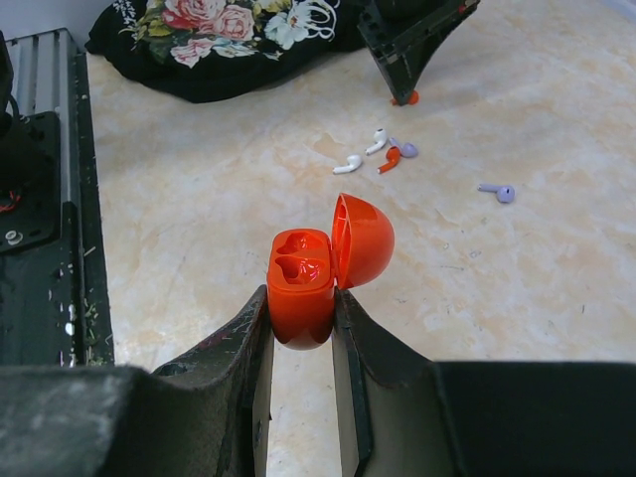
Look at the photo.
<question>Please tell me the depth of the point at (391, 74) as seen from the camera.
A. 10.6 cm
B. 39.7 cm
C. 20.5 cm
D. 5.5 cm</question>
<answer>B. 39.7 cm</answer>
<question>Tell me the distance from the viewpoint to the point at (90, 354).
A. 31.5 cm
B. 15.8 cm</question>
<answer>A. 31.5 cm</answer>
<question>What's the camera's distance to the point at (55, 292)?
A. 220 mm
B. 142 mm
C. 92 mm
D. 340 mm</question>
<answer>D. 340 mm</answer>
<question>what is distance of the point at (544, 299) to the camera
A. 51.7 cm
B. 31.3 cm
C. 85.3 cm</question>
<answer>B. 31.3 cm</answer>
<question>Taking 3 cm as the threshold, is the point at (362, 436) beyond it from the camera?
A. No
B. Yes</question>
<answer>B. Yes</answer>
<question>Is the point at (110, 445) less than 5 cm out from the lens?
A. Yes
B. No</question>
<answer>A. Yes</answer>
